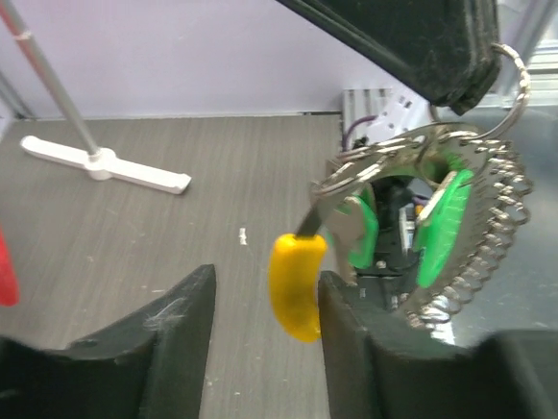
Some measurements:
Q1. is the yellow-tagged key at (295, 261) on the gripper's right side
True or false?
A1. true

